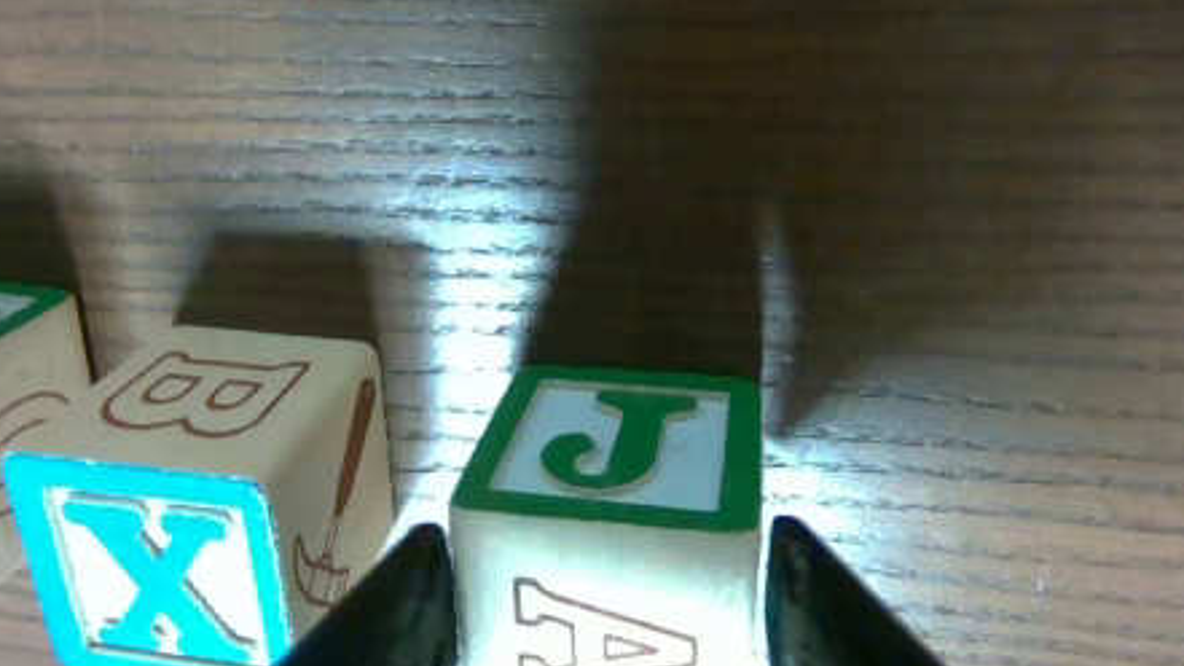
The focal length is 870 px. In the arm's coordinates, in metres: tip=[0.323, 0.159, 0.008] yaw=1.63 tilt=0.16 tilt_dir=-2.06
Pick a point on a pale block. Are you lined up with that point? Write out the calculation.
Pale block: pixel (610, 484)
Going straight down, the gripper lands at: (591, 595)
Error right in the image ≈ 0.002 m
Error up in the image ≈ 0.016 m
Image right, in the arm's axes = (cos(yaw), sin(yaw)) = (cos(1.63), sin(1.63)) = (-0.059, 0.998)
Image up, in the arm's axes = (-sin(yaw), cos(yaw)) = (-0.998, -0.059)
Move = error right × image right + error up × image up = 0.002 × (-0.059, 0.998) + 0.016 × (-0.998, -0.059) = (-0.016, 0.001) m
Goal = tip + move = (0.323, 0.159) + (-0.016, 0.001) = (0.307, 0.160) m
Distance to move = √((-0.016)² + 0.001²) = 0.016 m
Lined up (within 0.02 m)? 0.016 < 0.02, so yes
